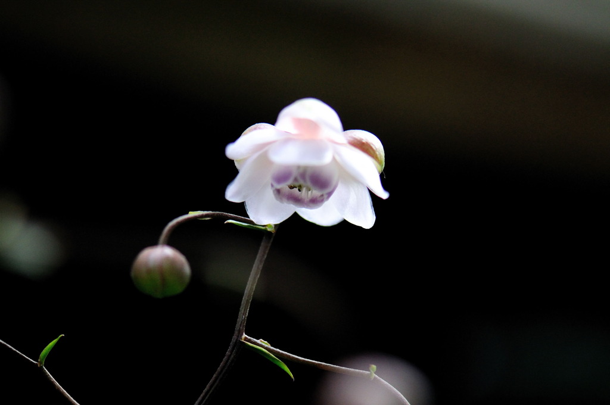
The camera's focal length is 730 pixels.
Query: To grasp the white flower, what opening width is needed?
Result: 3.0 cm
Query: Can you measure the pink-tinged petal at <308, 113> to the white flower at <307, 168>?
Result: 1.9 cm
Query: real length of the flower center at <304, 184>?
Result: 1.4 cm
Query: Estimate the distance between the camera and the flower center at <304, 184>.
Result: 14.8 cm
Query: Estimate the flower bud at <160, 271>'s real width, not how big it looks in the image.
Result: 1.2 cm
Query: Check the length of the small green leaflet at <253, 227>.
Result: 1.0 cm
